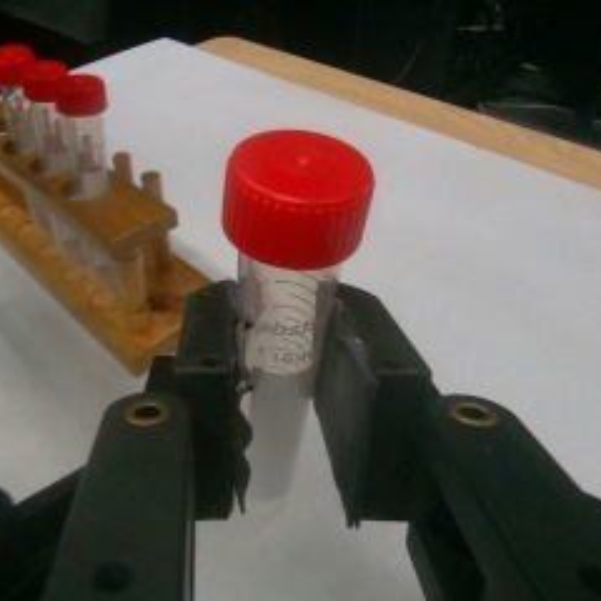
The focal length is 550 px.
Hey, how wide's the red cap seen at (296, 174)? 0.017 meters or so.
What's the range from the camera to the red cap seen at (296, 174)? Looks like 0.062 meters.
